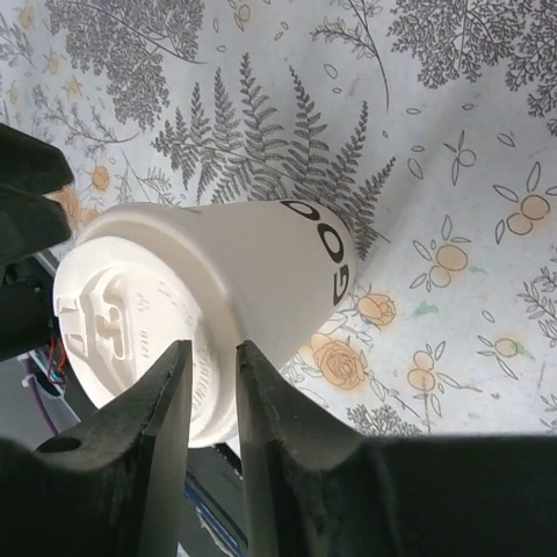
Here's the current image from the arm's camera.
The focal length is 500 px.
To line up with the white lid, the gripper must shift left.
The Euclidean distance from the gripper fingertips to the cup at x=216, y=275 is 0.02 m.
